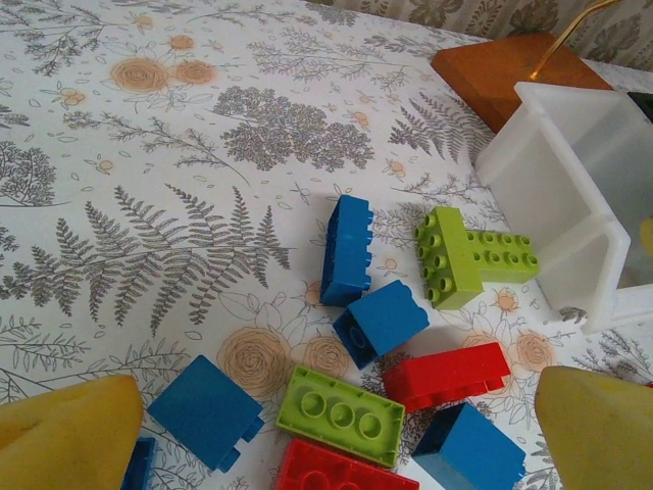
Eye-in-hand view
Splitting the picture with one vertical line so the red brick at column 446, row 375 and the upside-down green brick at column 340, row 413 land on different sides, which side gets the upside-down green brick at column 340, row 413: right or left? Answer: left
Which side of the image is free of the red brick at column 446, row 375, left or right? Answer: left
